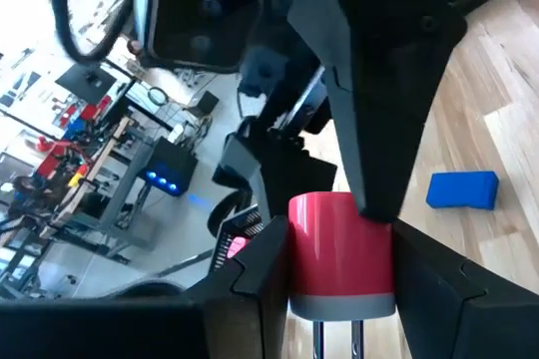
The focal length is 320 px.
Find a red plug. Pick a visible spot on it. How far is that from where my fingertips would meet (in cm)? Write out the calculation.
Where the fingertips would meet: pixel (341, 238), depth ≈ 11.0 cm
Red plug: pixel (339, 244), depth ≈ 8.4 cm
Ahead = object depth - fingertip depth = 8.4 - 11.0 = -2.6 cm
Right of the fingertips ≈ -0.3 cm
Down from the fingertips ≈ -0.3 cm
Straight-line distance = √(ahead² + right² + down²) = √((-2.6)² + (-0.3)² + (-0.3)²) = 2.6 cm
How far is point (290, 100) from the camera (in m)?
0.162
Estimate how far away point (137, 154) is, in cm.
357.2
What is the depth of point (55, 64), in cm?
351.8
